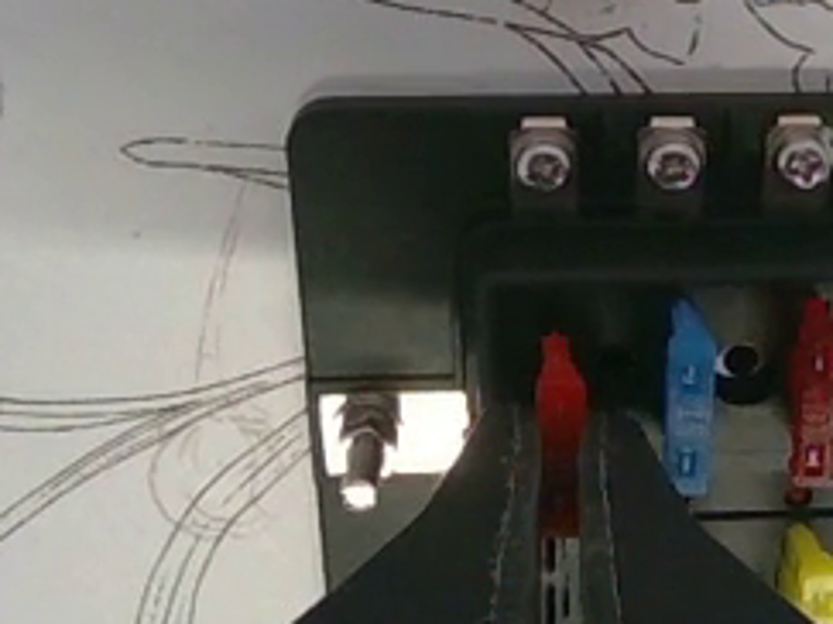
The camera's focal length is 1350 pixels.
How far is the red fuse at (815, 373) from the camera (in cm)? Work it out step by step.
Physical size: about 2.4 cm
Edge pixels: (815, 300), (815, 492)
Size in pixels = 492 - 300 = 192 px
Distance = focal length * physical size / size in pixels = 1350 * 2.4 / 192 = 16.9 cm
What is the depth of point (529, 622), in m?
0.085
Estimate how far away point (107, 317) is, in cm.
17.1
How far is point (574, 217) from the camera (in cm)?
15.9
